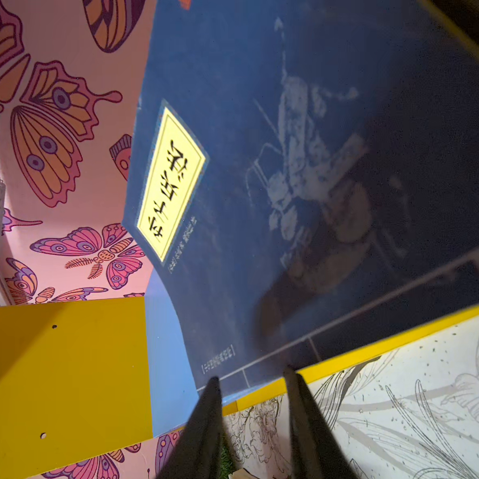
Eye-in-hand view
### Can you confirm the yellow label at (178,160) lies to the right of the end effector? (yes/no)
No

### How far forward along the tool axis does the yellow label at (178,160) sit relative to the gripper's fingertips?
Approx. 7.1 centimetres

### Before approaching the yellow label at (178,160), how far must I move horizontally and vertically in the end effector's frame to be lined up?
3.4 centimetres to the left, 5.9 centimetres up

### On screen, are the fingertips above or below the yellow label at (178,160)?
Below

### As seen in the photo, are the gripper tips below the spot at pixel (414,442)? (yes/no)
No

